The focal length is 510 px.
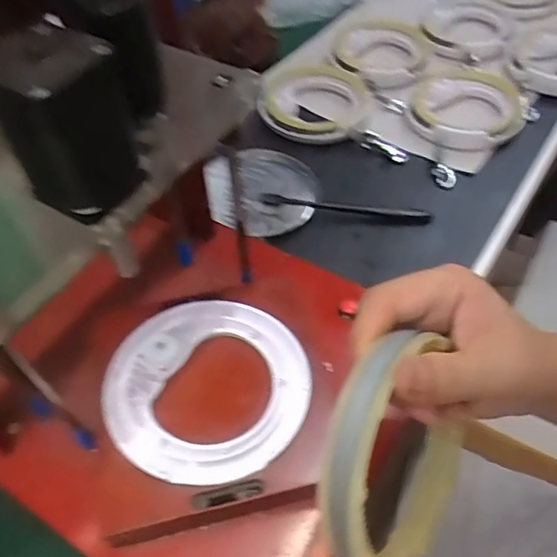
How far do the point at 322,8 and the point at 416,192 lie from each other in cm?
42.2

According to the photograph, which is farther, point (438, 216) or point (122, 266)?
point (438, 216)

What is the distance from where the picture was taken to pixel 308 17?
828 mm

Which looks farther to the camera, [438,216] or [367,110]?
[367,110]

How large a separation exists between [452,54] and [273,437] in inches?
24.26

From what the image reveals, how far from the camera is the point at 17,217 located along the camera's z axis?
0.730 ft

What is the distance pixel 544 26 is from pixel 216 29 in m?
0.454

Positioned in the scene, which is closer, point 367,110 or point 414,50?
point 367,110

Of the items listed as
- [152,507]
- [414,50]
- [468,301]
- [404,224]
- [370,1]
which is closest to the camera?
[468,301]

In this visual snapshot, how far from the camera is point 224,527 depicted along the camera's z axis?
12.16 inches

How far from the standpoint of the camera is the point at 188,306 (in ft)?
1.225

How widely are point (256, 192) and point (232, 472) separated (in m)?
0.341

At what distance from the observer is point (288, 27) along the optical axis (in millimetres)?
830

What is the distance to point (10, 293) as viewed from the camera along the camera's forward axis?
0.217 meters

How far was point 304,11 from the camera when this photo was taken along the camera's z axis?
0.825m

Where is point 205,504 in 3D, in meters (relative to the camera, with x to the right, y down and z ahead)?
(-0.044, 0.136, 0.293)

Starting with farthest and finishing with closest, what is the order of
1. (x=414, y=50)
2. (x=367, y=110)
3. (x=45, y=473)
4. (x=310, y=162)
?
(x=414, y=50)
(x=367, y=110)
(x=310, y=162)
(x=45, y=473)

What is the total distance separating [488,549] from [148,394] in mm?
367

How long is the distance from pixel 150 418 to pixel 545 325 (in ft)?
2.939

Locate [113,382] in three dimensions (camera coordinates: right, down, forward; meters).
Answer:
(-0.114, 0.072, 0.342)

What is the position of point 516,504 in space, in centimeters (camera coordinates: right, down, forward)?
(24.0, 23.0, 50.4)

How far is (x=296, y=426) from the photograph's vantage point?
0.317 metres

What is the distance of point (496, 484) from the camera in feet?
1.699
